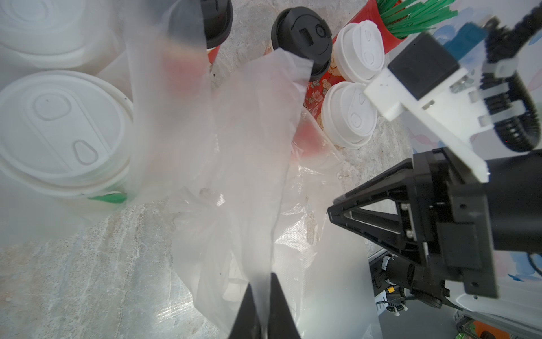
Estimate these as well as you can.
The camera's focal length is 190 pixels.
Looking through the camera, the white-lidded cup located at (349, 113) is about 24.4 cm away.
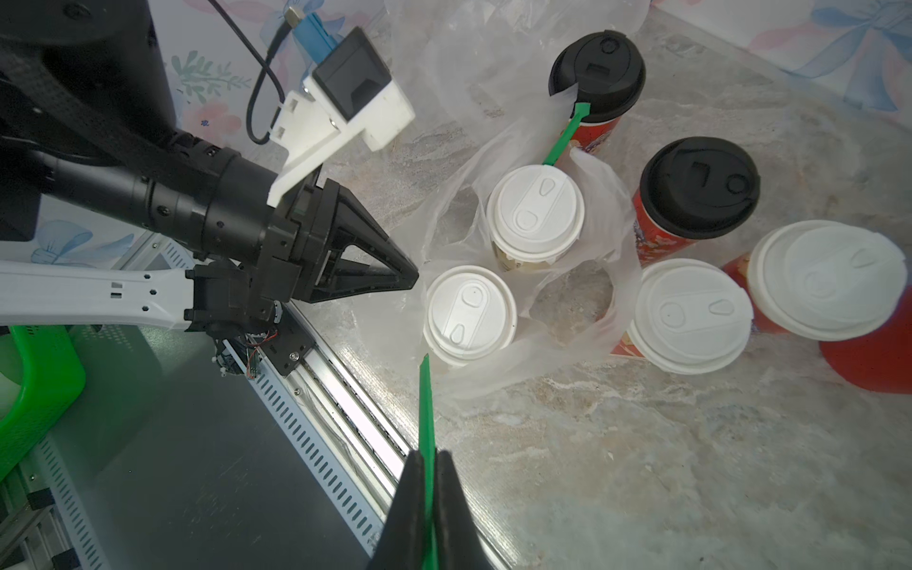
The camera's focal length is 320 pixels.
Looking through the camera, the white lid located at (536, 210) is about 29.7 cm away.
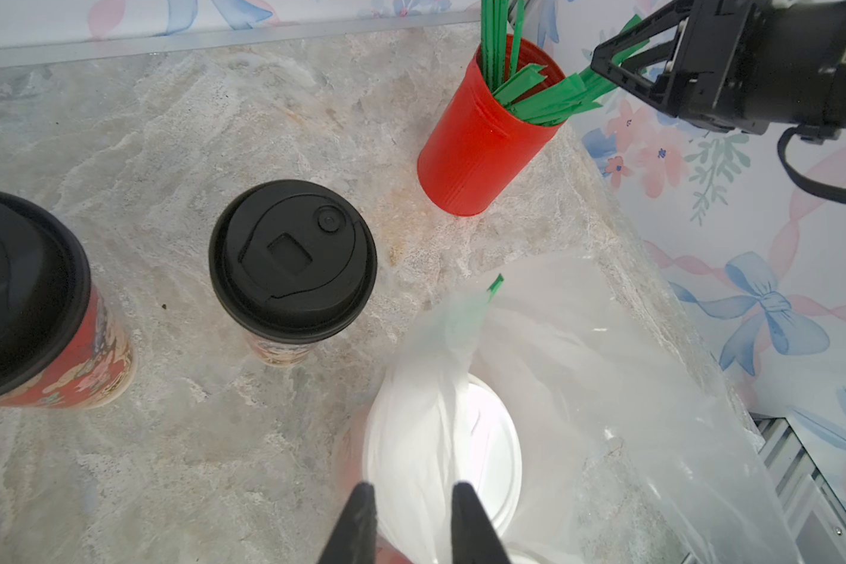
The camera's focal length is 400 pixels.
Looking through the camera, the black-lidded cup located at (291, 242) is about 21.1 cm away.
